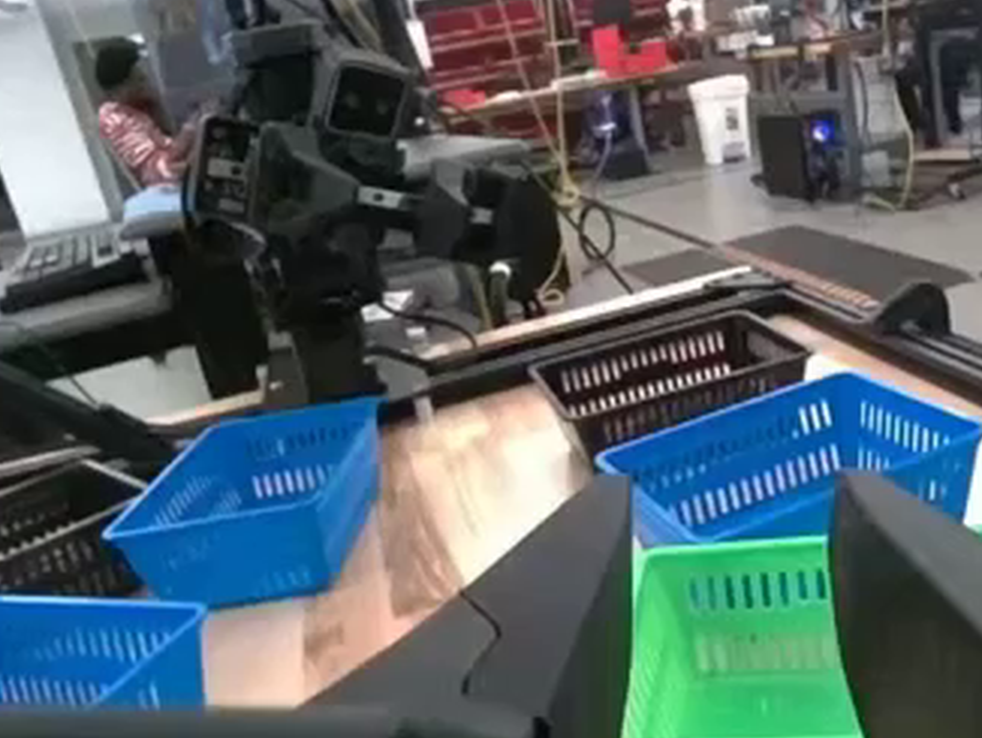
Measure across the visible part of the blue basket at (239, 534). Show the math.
True span ≈ 14.3 cm
Edge pixels: (106, 536), (376, 488)
Span in the image = √((376 − 106)² + (536 − 488)²) = 274 px
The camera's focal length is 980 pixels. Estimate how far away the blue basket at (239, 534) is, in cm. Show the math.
Depth = focal length × true span ÷ span in the image = 980 × 14.3 ÷ 274 = 51.1 cm
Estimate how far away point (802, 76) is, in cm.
444.5
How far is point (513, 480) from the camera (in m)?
0.60
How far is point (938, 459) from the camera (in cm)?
42.7
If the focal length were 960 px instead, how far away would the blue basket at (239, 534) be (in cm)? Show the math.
Depth = focal length × true span ÷ span in the image = 960 × 14.3 ÷ 274 = 50.1 cm
